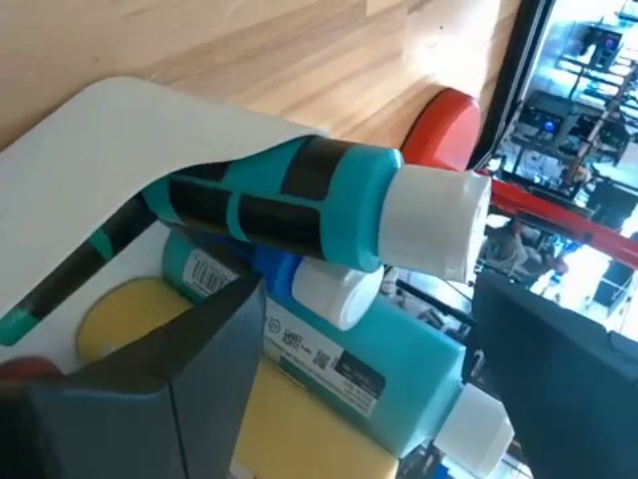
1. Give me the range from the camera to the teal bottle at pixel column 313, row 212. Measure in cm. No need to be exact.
11 centimetres
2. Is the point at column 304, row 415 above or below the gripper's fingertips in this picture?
below
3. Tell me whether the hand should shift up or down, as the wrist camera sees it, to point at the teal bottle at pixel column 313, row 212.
up
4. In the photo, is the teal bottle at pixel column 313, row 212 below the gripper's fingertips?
no
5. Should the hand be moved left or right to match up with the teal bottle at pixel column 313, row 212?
left
